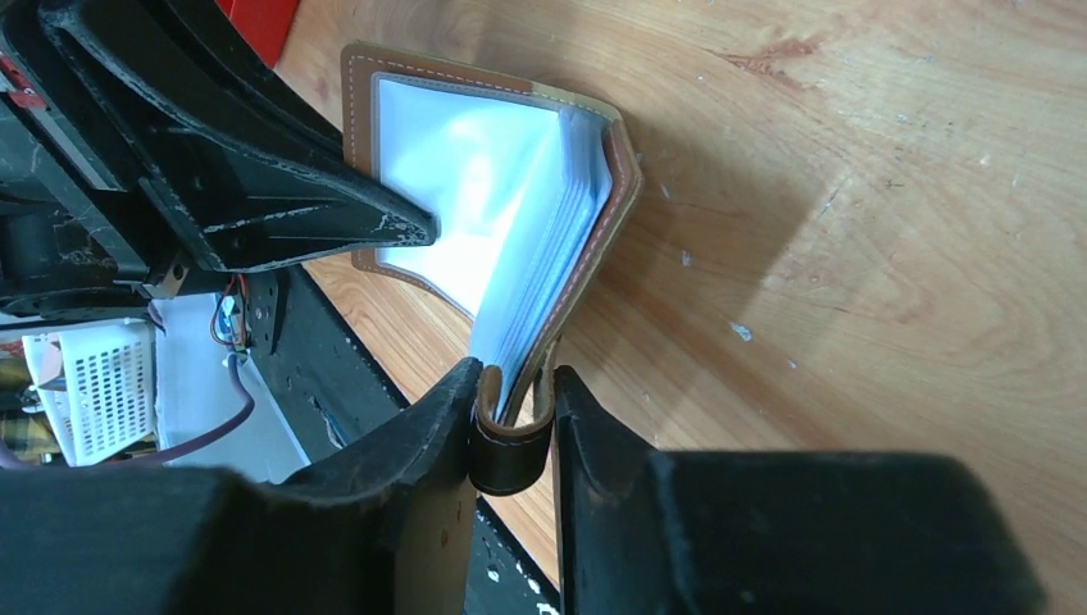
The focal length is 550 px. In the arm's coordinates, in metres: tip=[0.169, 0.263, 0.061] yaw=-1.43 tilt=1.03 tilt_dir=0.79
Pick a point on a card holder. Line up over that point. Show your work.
Card holder: at (510, 445)
Going straight down, the gripper lands at: (622, 345)
Gap right in the image ≈ 0.029 m (measured in the arm's xy plane; from this camera angle, the point appears left of the landing spot)
Gap up in the image ≈ -0.005 m
Image right, in the arm's axes = (cos(yaw), sin(yaw)) = (cos(-1.43), sin(-1.43)) = (0.140, -0.990)
Image up, in the arm's axes = (-sin(yaw), cos(yaw)) = (0.990, 0.140)
Move = gap right × image right + gap up × image up = 0.029 × (0.140, -0.990) + (-0.005) × (0.990, 0.140) = (-0.001, -0.029) m
Target = tip + move = (0.169, 0.263) + (-0.001, -0.029) = (0.168, 0.234) m
Length of the move = √((-0.001)² + (-0.029)²) = 0.029 m
Lined up already (within 0.02 m)? 0.029 ≥ 0.02, so no
